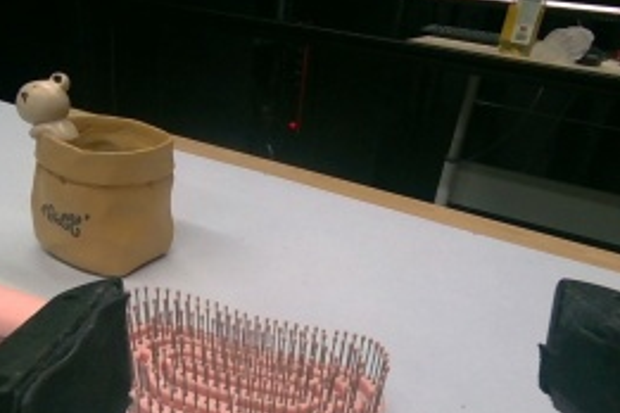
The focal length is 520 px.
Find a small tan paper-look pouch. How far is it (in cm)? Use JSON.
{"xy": [105, 172], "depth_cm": 27.2}
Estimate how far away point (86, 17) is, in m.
1.432
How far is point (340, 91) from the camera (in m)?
1.837
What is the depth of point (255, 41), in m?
1.739
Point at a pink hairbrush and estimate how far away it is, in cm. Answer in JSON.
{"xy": [260, 407], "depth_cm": 20.2}
